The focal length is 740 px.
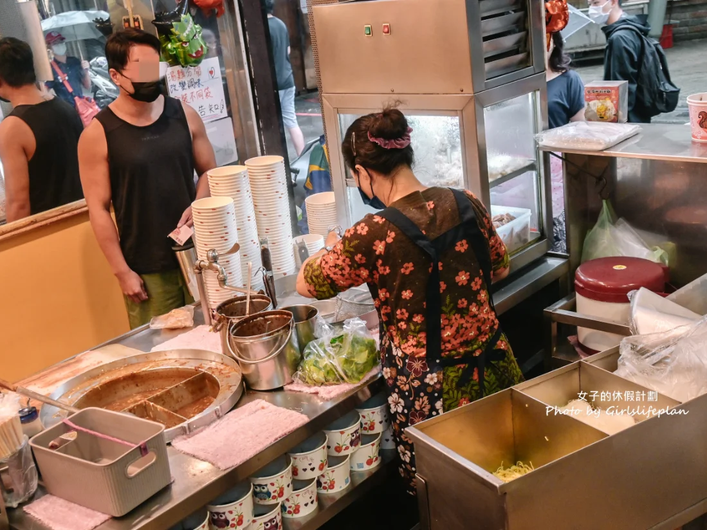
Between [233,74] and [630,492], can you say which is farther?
[233,74]

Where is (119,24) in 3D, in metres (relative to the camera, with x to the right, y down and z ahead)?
(-1.20, -1.23, 3.77)

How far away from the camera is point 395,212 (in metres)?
2.02

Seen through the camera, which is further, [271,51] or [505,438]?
[271,51]

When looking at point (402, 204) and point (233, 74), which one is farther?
point (233, 74)

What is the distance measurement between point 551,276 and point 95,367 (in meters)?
1.74

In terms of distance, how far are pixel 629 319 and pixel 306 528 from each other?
133cm

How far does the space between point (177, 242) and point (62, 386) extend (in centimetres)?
70

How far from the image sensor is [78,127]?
3617 mm

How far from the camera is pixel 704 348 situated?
2083mm

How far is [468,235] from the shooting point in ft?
6.78

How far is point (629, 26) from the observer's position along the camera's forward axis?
4380 millimetres

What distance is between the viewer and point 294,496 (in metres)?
2.02

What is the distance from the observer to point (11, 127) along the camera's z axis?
3380 mm

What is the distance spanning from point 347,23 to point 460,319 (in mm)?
1227

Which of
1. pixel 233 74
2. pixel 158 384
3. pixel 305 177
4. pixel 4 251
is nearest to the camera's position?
pixel 158 384

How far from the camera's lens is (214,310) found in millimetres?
2344

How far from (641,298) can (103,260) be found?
2.67 m

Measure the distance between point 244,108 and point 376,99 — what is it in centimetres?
189

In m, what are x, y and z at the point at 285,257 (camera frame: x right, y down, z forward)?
(-0.26, -0.03, 2.81)

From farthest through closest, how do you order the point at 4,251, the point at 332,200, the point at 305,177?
the point at 305,177 > the point at 4,251 > the point at 332,200

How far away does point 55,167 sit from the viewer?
3.56 meters

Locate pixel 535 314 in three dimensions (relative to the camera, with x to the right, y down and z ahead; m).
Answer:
(0.78, 0.21, 3.17)
